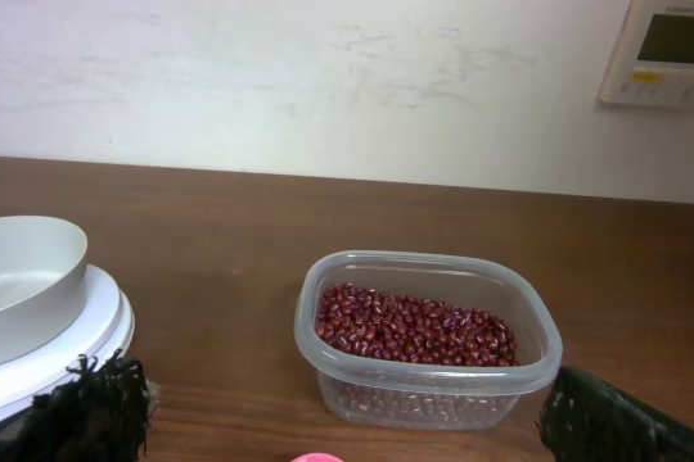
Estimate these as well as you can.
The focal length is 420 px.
[request] how much further does the gripper need to advance to be level with the bowl at pixel (x=17, y=262)
[reply] 19.9 cm
[request] What direction, left or right, puts the gripper in line with the bowl at pixel (x=17, y=262)?
[reply] left
